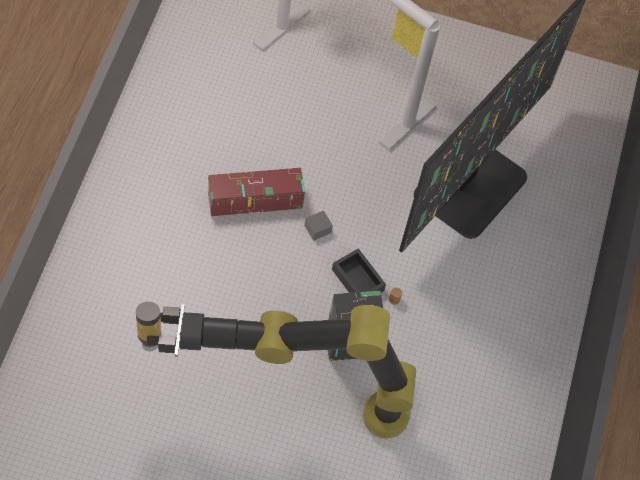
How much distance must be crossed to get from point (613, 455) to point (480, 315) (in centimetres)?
83.3

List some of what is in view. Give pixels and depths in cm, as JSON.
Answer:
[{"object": "block", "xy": [318, 225], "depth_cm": 292.2}, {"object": "monitor", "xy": [471, 153], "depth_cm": 280.6}]

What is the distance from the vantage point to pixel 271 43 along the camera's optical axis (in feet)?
10.381

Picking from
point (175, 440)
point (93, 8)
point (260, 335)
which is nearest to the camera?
point (260, 335)

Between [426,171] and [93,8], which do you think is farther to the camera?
[93,8]

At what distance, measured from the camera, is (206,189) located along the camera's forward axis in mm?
2976

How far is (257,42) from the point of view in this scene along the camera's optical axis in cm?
315.6

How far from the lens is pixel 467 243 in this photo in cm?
296.8

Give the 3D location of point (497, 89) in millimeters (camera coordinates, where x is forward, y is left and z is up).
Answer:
(2648, -333, 282)

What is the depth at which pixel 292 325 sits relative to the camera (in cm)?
251.0

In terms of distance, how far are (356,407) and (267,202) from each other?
47.2 centimetres

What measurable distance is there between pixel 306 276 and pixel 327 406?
0.942 ft

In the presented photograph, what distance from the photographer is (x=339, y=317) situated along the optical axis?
2.659m

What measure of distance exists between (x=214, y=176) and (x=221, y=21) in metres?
0.457

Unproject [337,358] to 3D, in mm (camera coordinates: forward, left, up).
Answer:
(2805, -35, -235)

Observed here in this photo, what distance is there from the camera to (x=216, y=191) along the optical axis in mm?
2894

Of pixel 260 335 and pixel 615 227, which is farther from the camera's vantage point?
pixel 615 227

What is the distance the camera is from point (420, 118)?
3095 mm
